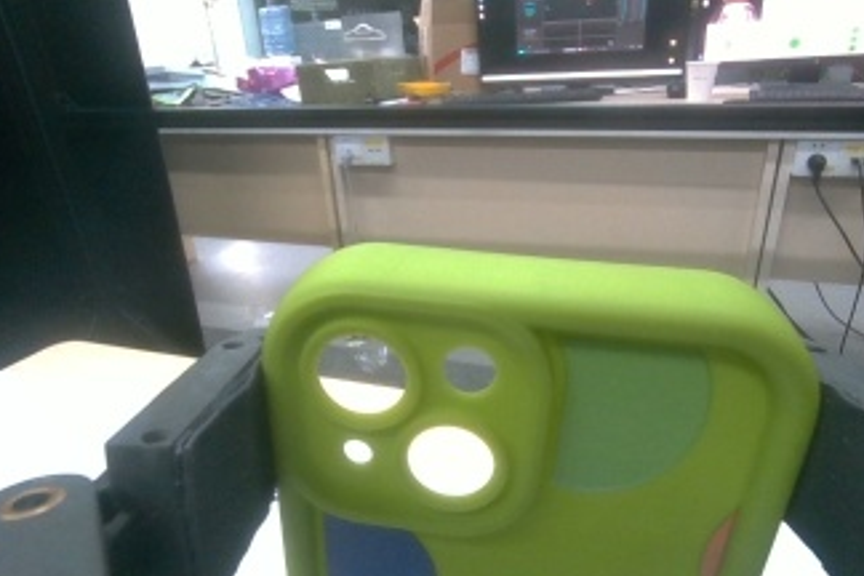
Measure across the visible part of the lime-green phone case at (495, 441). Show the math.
Real size ≈ 7.7 cm
Edges: (276, 441), (806, 441)
Size in pixels = 806 - 276 = 530 px
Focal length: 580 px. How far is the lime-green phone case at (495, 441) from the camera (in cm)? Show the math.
Distance from the camera = focal length * real size / size in pixels = 580 * 7.7 / 530 = 8.4 cm
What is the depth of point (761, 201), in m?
1.396
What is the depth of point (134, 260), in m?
1.405
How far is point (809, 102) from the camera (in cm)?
101.4
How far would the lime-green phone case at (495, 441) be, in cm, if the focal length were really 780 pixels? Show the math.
Distance from the camera = focal length * real size / size in pixels = 780 * 7.7 / 530 = 11.3 cm
